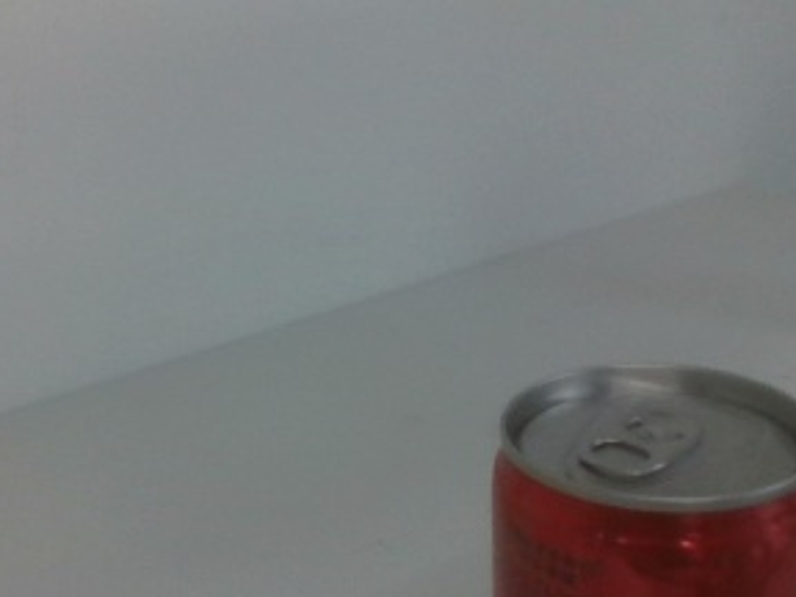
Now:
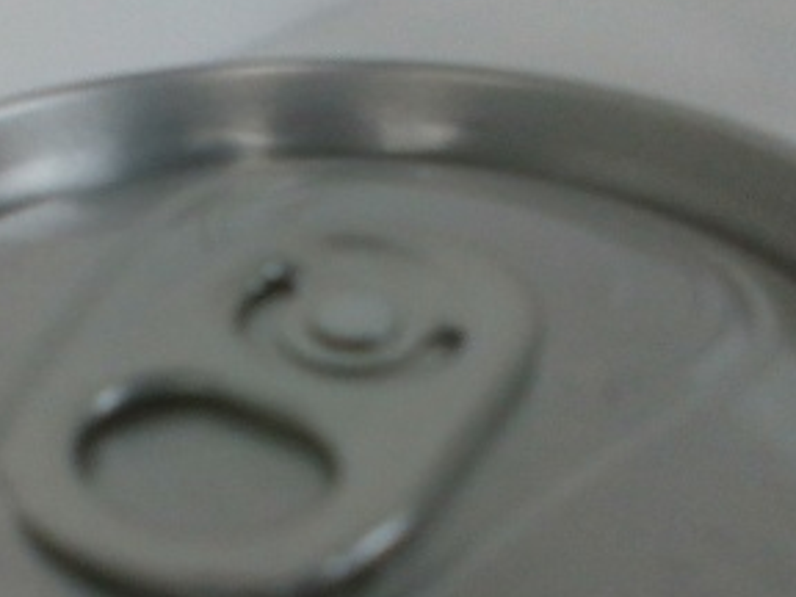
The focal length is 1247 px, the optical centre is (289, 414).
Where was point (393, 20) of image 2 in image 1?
[556, 268]
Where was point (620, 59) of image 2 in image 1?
[741, 284]
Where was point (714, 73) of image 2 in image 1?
out of view
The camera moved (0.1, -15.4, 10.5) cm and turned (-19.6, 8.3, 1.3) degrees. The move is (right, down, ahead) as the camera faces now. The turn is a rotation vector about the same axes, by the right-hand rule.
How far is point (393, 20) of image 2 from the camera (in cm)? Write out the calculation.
Match in image 1: (556, 268)
Lens distortion: small
Without the rotation = (556, 268) rotated by (19.6, -8.3, -1.3) degrees = (379, -199)
Parallax in y = -199 − 20 = -219 px
Pixels from centre = -199 − 414 = -613 px
Depth = (focal length × move down − pixels from centre × move ahead) / parallax = (1247 × (-15.4) − (-613) × 10.5) / (-219) = (-19203.8 − (-6436.5)) / (-219) = -12767.3 / (-219) = 58.3 cm
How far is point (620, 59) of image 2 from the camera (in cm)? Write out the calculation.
Match in image 1: (741, 284)
Lens distortion: small
Without the rotation = (741, 284) rotated by (19.6, -8.3, -1.3) degrees = (570, -176)
Parallax in y = -176 − 59 = -235 px
Pixels from centre = -176 − 414 = -590 px
Depth = (focal length × move down − pixels from centre × move ahead) / parallax = (1247 × (-15.4) − (-590) × 10.5) / (-235) = (-19203.8 − (-6195)) / (-235) = -13008.8 / (-235) = 55.4 cm
